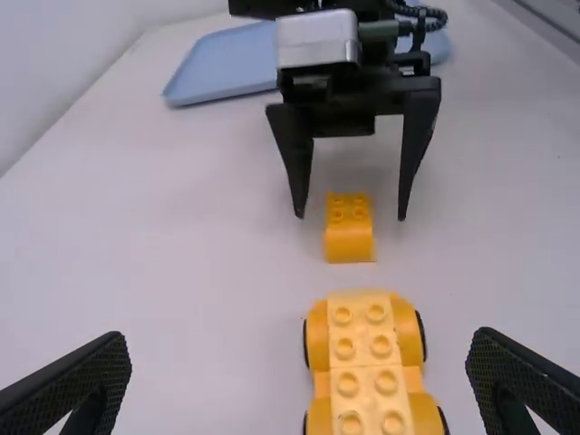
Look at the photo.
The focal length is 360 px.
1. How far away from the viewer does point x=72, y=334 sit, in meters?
0.243 meters.
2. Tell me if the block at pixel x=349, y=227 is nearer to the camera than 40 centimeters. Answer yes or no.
Yes.
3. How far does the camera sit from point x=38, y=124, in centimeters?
50.7 centimeters.
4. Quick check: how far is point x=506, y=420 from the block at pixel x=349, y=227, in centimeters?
16.2 centimeters.
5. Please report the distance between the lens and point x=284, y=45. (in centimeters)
17.6 centimeters.
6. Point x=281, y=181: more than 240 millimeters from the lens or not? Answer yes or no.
Yes.
